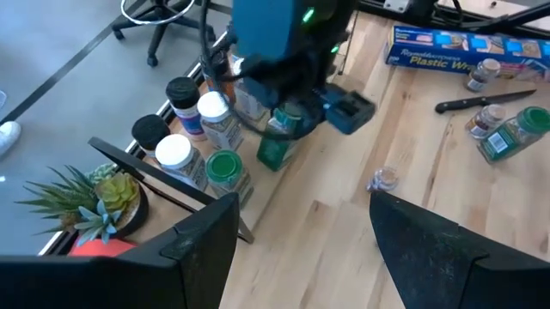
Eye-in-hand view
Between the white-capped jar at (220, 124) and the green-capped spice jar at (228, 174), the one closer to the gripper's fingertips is the green-capped spice jar.
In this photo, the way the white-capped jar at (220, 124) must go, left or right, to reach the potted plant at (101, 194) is left.
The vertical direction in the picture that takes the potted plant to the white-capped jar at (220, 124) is up.
